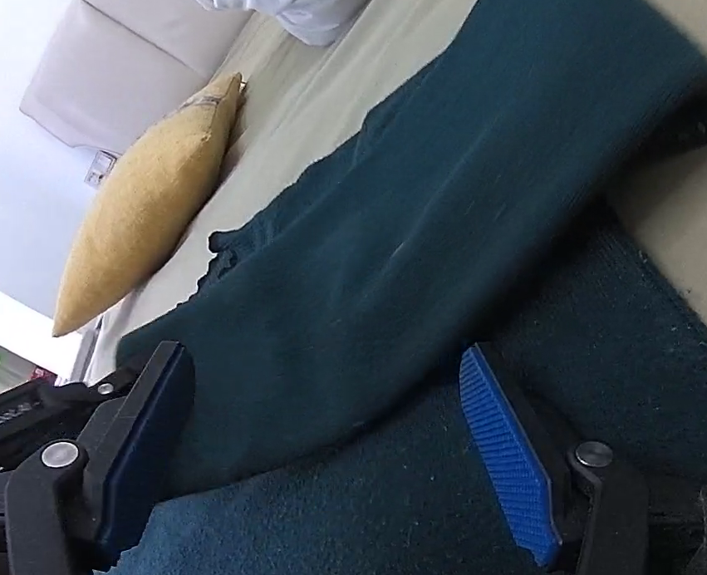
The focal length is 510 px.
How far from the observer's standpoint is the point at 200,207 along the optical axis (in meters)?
0.641

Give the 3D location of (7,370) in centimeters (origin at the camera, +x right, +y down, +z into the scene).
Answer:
(-173.0, 47.6, 215.1)

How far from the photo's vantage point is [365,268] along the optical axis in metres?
0.182

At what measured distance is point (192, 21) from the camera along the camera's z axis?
4.708 ft

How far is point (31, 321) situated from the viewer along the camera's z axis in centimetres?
184.3

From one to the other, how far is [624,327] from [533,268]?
36mm

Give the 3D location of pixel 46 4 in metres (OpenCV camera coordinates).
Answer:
(-1.114, -0.988, 1.403)

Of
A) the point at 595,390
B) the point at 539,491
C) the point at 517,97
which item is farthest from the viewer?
the point at 517,97

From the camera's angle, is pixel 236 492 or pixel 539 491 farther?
pixel 236 492

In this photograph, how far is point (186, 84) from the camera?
1566 millimetres

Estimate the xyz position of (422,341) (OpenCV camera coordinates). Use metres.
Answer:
(0.020, 0.016, 0.146)

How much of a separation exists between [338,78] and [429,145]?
19.1 cm

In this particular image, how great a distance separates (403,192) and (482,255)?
5.9 cm

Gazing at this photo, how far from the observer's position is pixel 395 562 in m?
0.123

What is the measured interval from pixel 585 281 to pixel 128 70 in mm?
1772

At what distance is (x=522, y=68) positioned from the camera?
0.485ft

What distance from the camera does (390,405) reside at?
0.498ft

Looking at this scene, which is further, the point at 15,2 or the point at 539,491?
the point at 15,2

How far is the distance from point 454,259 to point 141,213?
0.556 m

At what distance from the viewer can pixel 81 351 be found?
1.785 metres

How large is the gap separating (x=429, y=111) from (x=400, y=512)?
0.477ft

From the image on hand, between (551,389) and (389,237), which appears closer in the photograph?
(551,389)

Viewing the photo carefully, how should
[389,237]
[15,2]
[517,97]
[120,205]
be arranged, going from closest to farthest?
[517,97] → [389,237] → [120,205] → [15,2]
